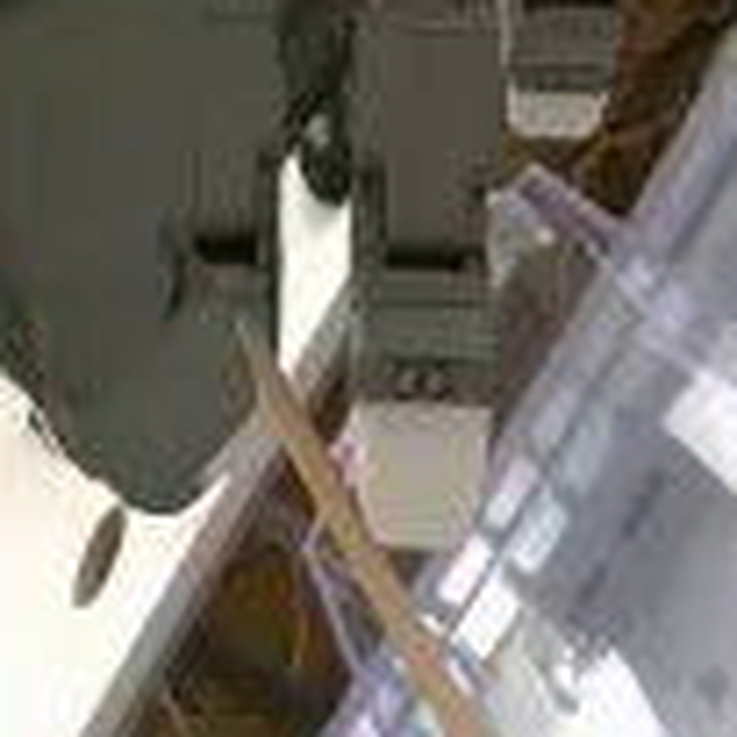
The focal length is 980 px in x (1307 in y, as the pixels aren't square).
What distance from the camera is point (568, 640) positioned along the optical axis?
10.45 inches

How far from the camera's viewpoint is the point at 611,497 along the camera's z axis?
269mm

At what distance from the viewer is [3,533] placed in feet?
2.920

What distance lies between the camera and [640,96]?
5.137 feet

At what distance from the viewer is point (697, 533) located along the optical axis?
24.0 centimetres

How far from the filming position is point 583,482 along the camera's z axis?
0.279 m

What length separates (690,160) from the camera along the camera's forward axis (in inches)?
11.45

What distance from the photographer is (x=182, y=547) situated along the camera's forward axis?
0.601 metres
